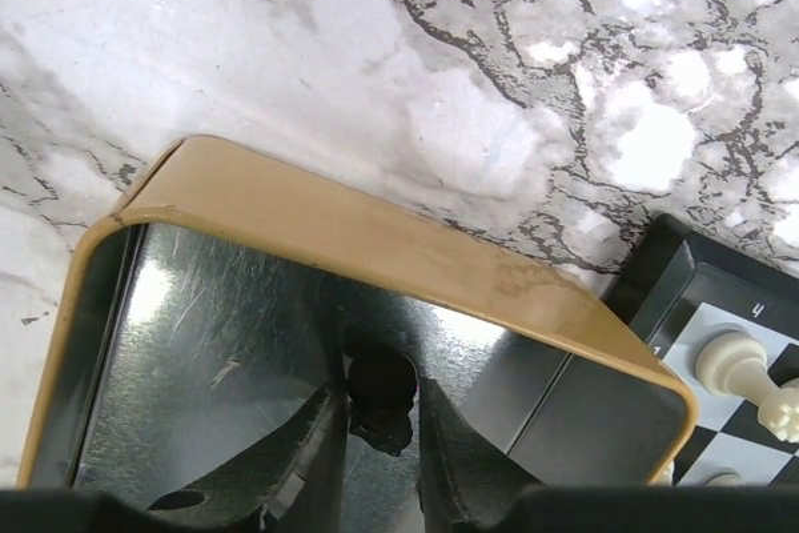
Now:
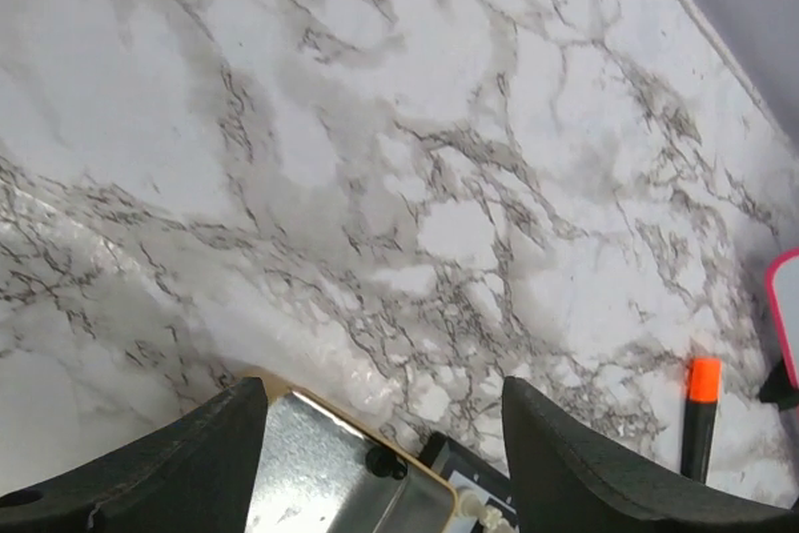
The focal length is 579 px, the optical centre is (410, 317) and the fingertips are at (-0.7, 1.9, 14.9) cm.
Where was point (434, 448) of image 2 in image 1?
[658, 255]
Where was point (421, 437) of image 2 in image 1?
[625, 230]
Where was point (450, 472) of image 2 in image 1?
[692, 307]
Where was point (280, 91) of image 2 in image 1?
out of view
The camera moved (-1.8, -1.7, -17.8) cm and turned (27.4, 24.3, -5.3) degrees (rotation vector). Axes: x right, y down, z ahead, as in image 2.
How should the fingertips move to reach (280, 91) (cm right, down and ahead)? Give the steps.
Match in image 1: out of view, so can't triangulate
Depth by eye ≈ 27.2 cm
Right of the camera = (x - centre x) × depth / focal length = (280 - 410) × 27.2 / 579 = -6.1 cm
Down from the camera = (y - centre y) × depth / focal length = (91 - 317) × 27.2 / 579 = -10.6 cm
From the fingertips = (right, down, depth) - fingertips = (-6.1, -10.6, 27.2) - (-0.7, 1.9, 14.9) = (-5.4, -12.5, 12.3) cm
Between the fingers? no
